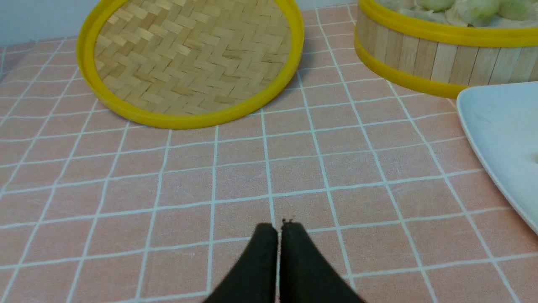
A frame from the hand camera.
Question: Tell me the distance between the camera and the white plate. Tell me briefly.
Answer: 344 mm from the camera.

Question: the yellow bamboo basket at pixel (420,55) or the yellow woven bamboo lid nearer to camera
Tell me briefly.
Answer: The yellow bamboo basket is closer to the camera.

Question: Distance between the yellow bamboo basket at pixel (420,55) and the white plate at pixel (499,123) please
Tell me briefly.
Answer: It comes to 100 mm.

